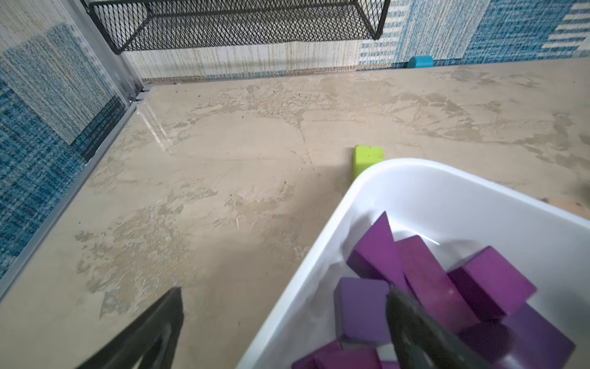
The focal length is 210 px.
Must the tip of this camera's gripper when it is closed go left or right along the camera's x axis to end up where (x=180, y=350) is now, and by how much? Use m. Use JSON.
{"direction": "left", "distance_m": 0.070}

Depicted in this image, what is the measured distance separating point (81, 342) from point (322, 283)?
17.4 cm

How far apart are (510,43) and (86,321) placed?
0.672 meters

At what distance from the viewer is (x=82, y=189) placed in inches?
9.02

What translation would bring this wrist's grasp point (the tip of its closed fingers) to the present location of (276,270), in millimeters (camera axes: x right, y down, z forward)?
(-7, 18, 70)

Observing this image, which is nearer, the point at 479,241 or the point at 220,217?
the point at 479,241

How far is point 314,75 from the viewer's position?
34.5cm

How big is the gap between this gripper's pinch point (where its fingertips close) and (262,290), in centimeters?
7.0

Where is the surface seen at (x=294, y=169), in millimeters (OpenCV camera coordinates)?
(11, -10, 227)

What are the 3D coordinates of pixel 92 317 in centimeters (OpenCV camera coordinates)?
(-14.4, 9.7, 15.4)

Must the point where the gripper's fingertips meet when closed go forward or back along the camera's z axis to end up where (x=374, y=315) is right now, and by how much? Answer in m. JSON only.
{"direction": "forward", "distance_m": 0.023}

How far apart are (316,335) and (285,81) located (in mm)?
320

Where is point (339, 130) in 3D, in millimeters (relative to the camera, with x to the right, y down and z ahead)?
(69, -58, 261)

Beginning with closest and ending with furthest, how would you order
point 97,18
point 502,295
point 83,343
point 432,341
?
point 432,341, point 502,295, point 83,343, point 97,18

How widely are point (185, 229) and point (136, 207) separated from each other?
64mm

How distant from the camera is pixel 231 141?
260 millimetres

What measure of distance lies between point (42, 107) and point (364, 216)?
40.0 cm

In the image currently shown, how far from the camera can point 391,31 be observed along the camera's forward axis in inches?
13.87

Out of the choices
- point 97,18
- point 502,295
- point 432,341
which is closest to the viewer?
point 432,341

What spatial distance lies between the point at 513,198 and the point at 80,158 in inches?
18.93

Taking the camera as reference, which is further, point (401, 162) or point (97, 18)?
point (97, 18)

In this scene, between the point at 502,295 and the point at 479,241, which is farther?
the point at 479,241

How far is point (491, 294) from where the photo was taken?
0.123 m

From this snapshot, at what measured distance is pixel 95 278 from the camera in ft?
0.560

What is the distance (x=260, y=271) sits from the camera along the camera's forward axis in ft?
0.543

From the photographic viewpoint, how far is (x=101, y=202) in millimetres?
216

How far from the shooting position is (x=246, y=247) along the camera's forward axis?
0.179m
